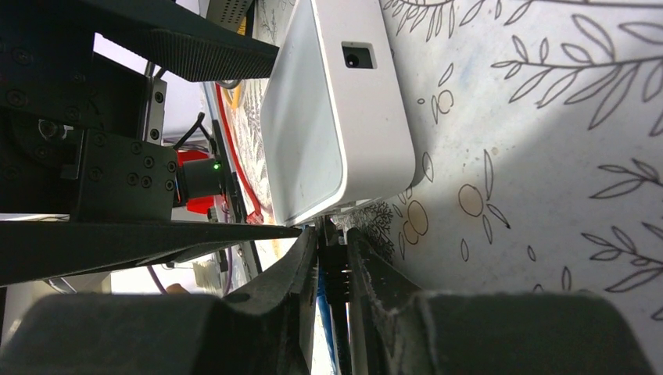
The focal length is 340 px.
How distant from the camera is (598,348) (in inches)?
1.20

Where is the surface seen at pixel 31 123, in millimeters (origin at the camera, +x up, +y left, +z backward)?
(27, 119, -131)

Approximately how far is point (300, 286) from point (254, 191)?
0.30 m

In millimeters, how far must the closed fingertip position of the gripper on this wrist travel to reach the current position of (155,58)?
113

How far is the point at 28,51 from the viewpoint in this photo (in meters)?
0.12

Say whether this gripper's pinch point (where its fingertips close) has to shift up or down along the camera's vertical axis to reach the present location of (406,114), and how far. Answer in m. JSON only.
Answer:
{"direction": "up", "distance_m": 0.042}

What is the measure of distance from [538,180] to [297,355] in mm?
60

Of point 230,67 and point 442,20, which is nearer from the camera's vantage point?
point 442,20

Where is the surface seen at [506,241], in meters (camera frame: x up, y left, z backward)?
(-0.012, -0.040, -0.078)

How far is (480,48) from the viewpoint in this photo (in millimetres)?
76

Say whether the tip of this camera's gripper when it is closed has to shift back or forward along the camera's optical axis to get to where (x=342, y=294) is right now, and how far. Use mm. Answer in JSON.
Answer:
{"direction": "back", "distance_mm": 19}

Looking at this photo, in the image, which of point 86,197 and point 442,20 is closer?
point 442,20

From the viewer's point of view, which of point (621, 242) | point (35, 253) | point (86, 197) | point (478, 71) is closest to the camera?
point (621, 242)

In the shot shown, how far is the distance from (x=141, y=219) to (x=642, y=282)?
0.18 meters

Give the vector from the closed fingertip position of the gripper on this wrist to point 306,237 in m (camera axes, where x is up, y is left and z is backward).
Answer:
(0.001, 0.009, 0.024)

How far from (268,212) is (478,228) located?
25.2 cm

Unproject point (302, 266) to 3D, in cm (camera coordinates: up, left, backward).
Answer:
(-2.1, 0.9, -9.6)

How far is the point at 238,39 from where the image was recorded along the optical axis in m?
0.14

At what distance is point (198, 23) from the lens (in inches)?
5.35

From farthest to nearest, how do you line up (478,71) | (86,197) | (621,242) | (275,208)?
1. (275,208)
2. (86,197)
3. (478,71)
4. (621,242)

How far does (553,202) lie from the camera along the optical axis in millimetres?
66

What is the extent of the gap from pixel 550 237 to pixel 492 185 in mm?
17

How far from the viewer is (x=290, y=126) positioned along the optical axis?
0.436 ft

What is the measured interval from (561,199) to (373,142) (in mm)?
46

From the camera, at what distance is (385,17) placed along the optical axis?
106mm

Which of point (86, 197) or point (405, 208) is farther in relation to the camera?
point (86, 197)

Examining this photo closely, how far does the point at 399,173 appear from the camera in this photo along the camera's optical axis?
94mm
